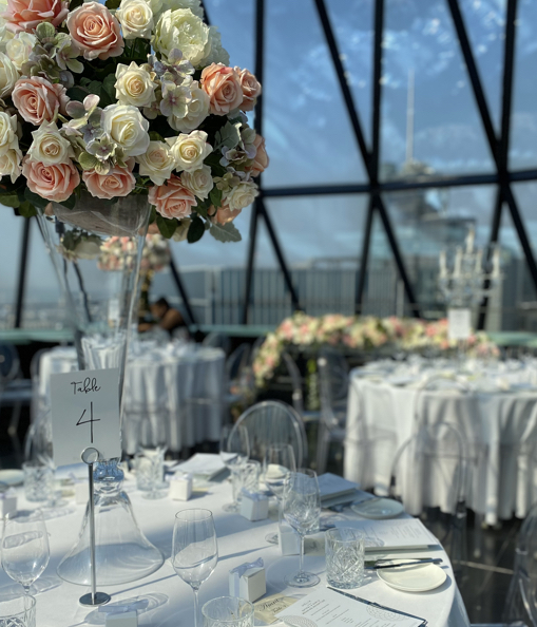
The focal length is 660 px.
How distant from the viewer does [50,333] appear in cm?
901

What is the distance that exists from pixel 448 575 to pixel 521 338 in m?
6.96

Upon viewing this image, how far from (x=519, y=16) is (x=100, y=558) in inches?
297

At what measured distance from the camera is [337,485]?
2.17 meters

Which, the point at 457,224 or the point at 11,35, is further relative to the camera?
the point at 457,224

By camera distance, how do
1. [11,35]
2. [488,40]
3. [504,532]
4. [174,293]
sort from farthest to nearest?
1. [174,293]
2. [488,40]
3. [504,532]
4. [11,35]

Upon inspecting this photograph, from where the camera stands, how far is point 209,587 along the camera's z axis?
1.49m

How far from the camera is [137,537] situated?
1.60 metres

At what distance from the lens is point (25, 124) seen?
1395 mm

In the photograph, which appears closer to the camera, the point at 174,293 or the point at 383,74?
the point at 383,74

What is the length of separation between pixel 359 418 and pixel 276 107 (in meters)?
5.55

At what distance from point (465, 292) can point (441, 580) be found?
386cm

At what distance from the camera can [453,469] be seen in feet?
8.73

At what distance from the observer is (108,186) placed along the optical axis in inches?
53.2

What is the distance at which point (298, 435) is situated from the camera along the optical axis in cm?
275

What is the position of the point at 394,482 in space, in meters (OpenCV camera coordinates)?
(0.53, 0.71, 2.77)

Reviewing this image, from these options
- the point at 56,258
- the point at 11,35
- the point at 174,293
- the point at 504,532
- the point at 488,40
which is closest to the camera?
the point at 11,35

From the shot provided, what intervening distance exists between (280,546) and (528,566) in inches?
37.7

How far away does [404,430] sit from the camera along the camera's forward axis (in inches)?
172

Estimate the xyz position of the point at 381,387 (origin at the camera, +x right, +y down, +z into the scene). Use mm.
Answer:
(778, 512, 4541)

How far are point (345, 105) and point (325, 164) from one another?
88 cm

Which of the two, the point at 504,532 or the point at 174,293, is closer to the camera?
the point at 504,532

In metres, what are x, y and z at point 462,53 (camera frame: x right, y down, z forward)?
(2.21, -2.96, 7.43)
